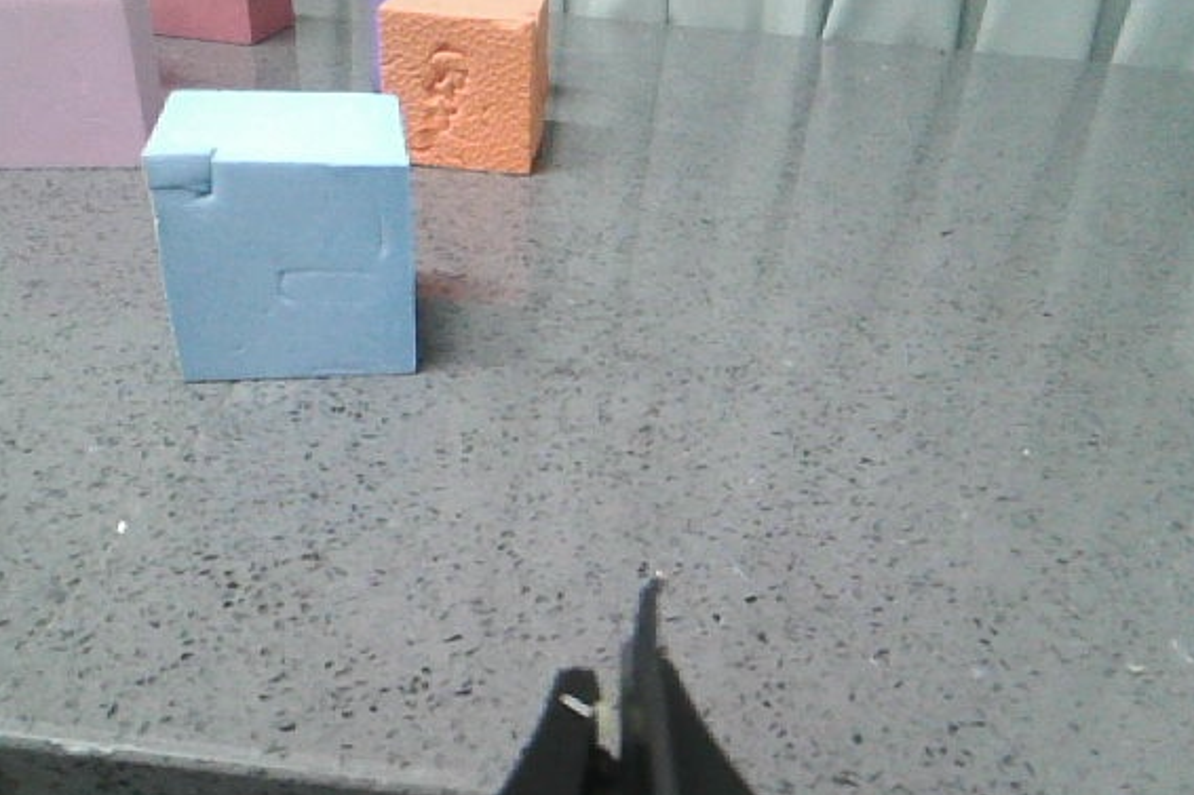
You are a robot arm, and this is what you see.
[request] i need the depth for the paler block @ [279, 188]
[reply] The range from the camera to the paler block @ [279, 188] is 25.3 centimetres.
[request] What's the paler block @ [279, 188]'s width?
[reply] The paler block @ [279, 188] has a width of 6.0 centimetres.
